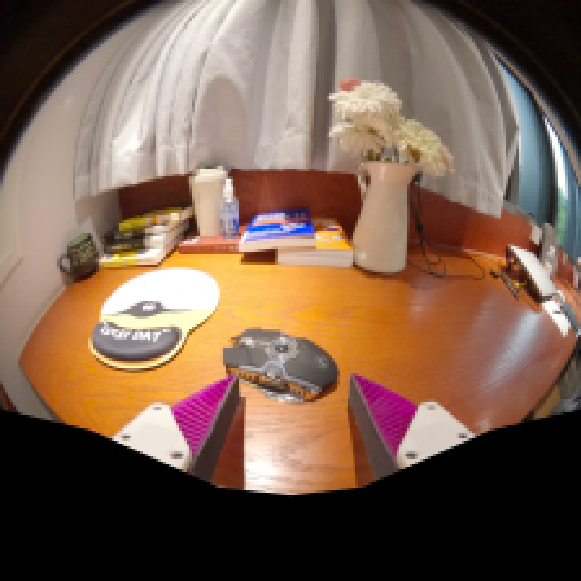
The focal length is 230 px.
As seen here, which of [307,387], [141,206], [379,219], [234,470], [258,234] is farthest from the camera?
[141,206]

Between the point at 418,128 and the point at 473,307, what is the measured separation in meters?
0.350

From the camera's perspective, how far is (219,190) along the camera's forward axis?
45.2cm

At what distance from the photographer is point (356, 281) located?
40.1cm

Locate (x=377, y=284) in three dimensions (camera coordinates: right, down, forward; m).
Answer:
(0.159, -0.011, 0.397)

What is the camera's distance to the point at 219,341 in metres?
0.271

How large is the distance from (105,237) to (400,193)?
2.363ft

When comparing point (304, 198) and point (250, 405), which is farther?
point (304, 198)

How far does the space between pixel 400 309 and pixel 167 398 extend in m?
0.346

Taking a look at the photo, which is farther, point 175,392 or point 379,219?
point 379,219

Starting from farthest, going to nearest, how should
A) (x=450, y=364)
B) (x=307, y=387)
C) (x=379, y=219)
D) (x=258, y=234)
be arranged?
(x=258, y=234), (x=379, y=219), (x=450, y=364), (x=307, y=387)

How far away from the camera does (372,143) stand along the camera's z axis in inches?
12.00

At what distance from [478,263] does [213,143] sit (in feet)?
2.688

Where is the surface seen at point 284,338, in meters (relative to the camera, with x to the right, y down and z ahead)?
(-0.007, 0.050, 0.229)

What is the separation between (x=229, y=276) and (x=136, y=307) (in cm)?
18.0

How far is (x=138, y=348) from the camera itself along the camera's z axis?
8.76 inches

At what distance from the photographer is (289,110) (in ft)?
1.100

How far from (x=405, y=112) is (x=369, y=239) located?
1.375 feet

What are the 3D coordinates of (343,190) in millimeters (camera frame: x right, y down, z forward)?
(143, -270, 567)

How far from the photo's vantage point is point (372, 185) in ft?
1.256

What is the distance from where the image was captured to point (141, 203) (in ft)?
1.842

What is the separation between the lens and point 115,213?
0.539m

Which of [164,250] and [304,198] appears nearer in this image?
[164,250]
